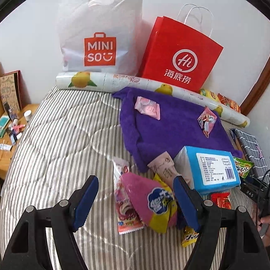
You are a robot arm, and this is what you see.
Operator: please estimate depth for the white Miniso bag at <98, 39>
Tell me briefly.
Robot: The depth is 10.0 inches.
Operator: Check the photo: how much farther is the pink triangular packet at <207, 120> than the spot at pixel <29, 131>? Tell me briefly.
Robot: 4.6 inches more distance.
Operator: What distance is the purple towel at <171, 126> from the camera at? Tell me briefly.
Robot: 13.1 inches.
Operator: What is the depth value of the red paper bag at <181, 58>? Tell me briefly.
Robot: 12.8 inches, roughly.
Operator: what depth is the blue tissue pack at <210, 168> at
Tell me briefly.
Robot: Close to 7.9 inches.
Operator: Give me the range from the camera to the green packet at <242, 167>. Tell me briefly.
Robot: The camera is 9.6 inches from the green packet at <242, 167>.
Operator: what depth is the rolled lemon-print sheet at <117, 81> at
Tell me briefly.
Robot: It's about 13.0 inches away.
